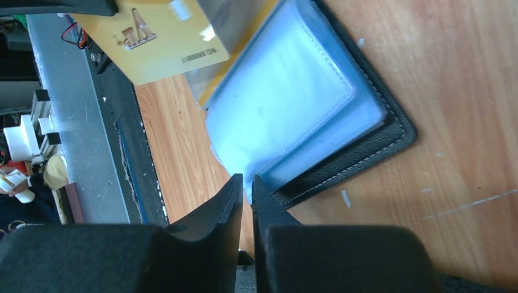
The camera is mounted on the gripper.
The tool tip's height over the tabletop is 1.7 centimetres.
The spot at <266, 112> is 1.7 centimetres above the tabletop.
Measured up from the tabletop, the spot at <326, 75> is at 1.7 centimetres.
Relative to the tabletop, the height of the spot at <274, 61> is 1.7 centimetres.
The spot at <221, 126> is 1.7 centimetres above the tabletop.
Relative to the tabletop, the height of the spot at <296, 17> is 1.7 centimetres.
